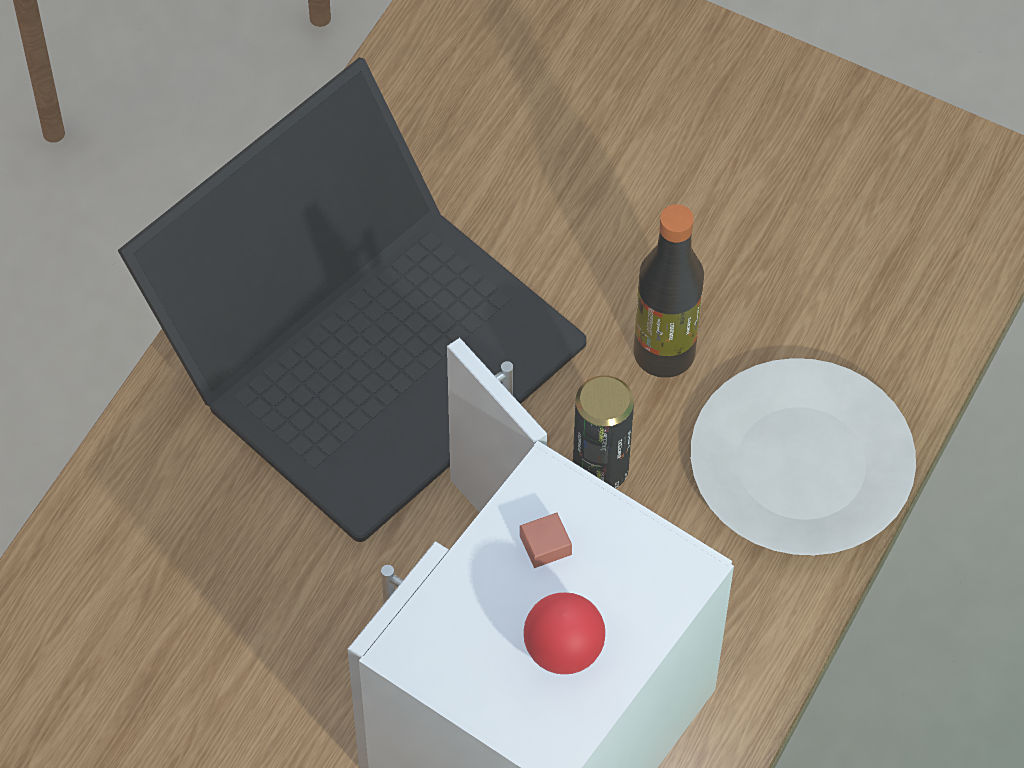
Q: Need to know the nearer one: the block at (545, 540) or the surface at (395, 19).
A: The block at (545, 540).
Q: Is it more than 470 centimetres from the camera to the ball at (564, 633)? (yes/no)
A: No.
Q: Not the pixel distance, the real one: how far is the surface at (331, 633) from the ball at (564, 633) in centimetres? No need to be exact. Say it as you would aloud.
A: Forty centimetres.
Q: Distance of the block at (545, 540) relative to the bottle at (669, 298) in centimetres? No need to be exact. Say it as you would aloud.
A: Thirty-six centimetres.
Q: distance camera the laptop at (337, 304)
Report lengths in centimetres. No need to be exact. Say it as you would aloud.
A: Two hundred ninety-one centimetres.
